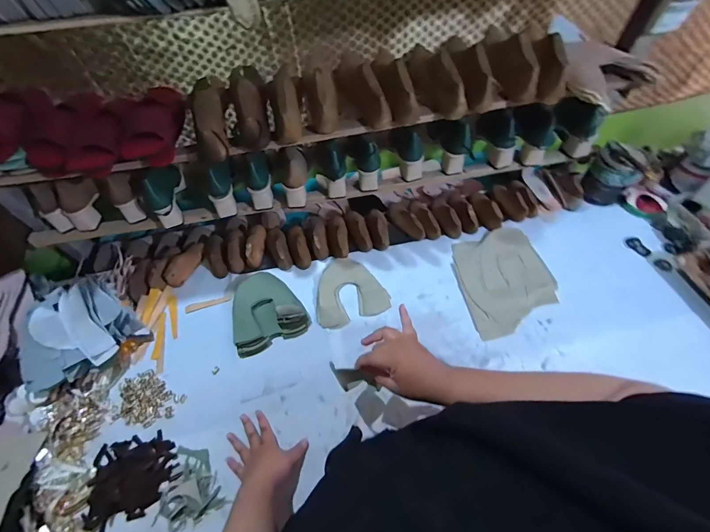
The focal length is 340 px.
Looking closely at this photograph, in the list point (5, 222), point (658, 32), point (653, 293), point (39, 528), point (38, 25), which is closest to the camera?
point (38, 25)

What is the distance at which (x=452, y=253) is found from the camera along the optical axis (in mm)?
902

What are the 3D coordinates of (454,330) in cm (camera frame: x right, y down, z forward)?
(22.4, 14.8, 78.2)

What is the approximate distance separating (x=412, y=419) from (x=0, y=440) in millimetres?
839

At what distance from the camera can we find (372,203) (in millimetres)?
1165

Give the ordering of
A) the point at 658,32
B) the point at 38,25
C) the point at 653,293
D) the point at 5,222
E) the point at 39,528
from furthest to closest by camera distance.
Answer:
the point at 5,222 > the point at 653,293 > the point at 658,32 > the point at 39,528 > the point at 38,25

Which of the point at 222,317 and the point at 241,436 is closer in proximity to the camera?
the point at 241,436

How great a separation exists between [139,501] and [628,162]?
1.305 m

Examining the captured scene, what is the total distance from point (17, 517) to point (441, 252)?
1.020m

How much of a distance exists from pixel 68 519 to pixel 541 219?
1220 millimetres

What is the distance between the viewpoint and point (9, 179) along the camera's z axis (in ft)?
2.186

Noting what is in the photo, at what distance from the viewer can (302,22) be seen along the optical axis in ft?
2.763

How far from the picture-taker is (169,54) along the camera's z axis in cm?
84.7

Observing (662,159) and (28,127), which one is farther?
(662,159)

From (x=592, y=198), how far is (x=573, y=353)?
466mm

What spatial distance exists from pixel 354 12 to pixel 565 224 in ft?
2.508

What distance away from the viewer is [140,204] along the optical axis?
32.39 inches

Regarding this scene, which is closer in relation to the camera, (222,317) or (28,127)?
(28,127)

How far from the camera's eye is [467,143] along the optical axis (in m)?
0.832

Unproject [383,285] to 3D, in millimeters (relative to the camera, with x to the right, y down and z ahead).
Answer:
(70, 49, 853)

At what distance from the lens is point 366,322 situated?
81.2 centimetres

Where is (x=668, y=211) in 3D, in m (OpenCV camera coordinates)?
(0.811, -0.141, 0.909)

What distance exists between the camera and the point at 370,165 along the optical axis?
0.825 meters
